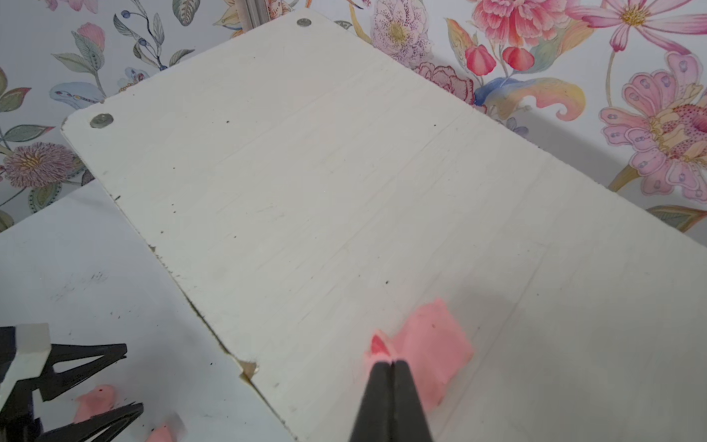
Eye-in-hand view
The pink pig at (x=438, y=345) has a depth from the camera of 14.4cm.
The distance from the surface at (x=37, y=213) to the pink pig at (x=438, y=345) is 72.5cm.
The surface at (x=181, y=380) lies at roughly 48.0cm from the camera.
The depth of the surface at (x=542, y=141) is 41.5cm.
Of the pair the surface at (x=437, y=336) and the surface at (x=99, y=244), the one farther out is the surface at (x=99, y=244).
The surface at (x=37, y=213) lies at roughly 61.0cm from the camera.
